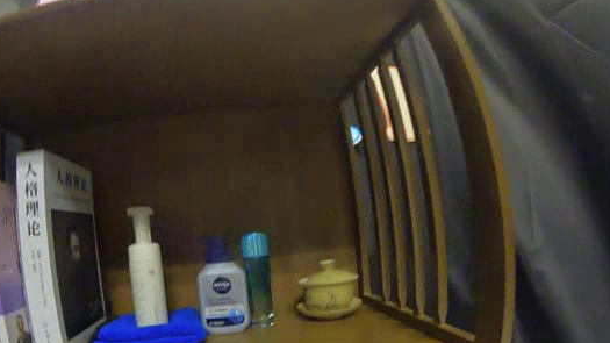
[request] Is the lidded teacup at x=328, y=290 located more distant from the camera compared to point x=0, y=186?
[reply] Yep.
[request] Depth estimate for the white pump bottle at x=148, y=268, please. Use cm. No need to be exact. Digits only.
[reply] 43
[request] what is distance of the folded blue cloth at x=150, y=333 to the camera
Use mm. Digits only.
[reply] 360
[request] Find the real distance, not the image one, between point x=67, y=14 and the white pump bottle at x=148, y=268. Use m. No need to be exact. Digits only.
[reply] 0.35
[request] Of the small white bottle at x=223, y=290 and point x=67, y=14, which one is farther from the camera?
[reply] small white bottle at x=223, y=290
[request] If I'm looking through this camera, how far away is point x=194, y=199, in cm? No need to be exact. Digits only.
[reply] 56
